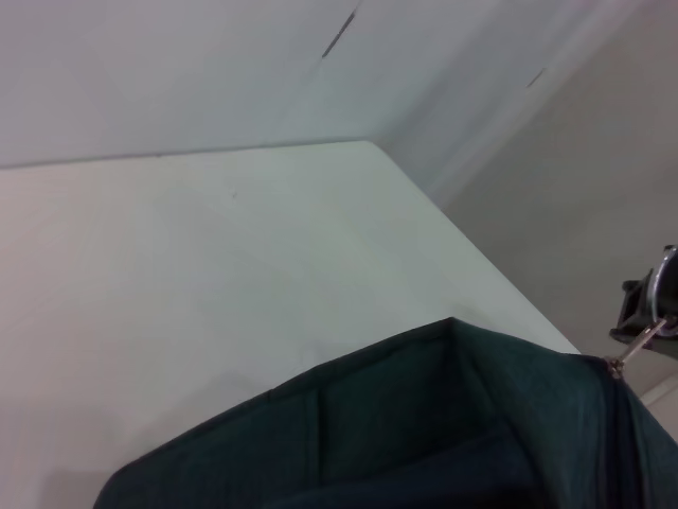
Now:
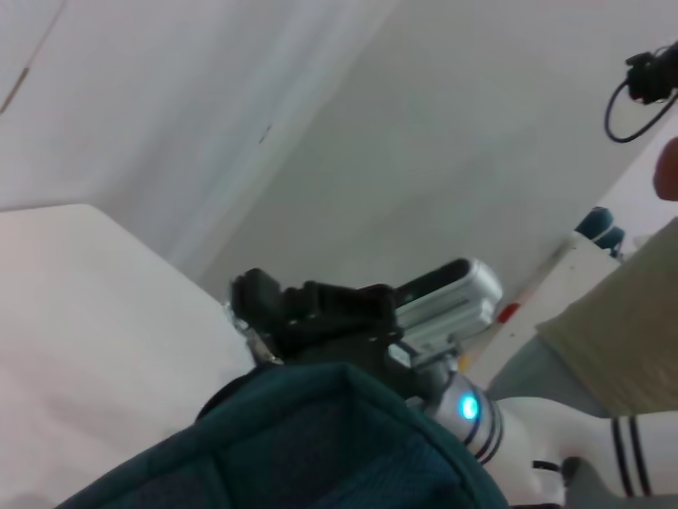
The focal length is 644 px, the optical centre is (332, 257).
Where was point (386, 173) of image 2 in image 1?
[665, 125]
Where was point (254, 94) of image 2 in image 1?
[540, 34]
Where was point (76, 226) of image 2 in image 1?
[361, 161]
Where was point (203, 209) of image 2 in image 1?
[461, 149]
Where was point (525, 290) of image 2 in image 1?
out of view
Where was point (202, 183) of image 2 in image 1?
[467, 124]
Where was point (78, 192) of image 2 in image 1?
[365, 129]
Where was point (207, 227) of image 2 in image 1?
[459, 167]
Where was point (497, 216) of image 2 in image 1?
out of view
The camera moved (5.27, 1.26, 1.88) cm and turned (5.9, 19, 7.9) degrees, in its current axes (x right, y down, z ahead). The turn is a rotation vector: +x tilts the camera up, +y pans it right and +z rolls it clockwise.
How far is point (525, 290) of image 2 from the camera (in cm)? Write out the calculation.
In image 1: out of view, so can't triangulate
Depth: about 164.4 cm
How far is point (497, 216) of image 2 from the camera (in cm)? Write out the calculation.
In image 1: out of view, so can't triangulate
Depth: about 159.9 cm
